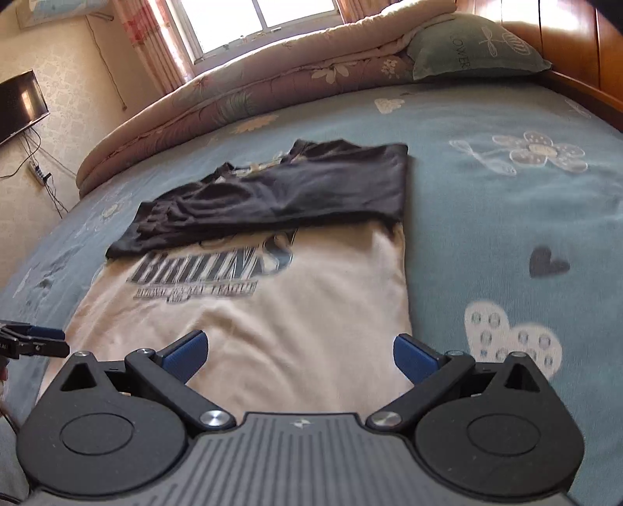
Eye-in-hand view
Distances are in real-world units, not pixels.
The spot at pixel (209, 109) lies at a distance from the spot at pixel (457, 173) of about 35.4 inches.
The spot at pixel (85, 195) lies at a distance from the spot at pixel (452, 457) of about 67.0 inches.
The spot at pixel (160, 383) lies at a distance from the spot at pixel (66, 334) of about 14.7 inches.
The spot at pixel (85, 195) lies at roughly 47.0 inches from the camera.
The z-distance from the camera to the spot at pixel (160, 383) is 2.7 inches.
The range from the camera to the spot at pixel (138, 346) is 9.7 inches.
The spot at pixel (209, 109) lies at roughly 34.7 inches from the camera.
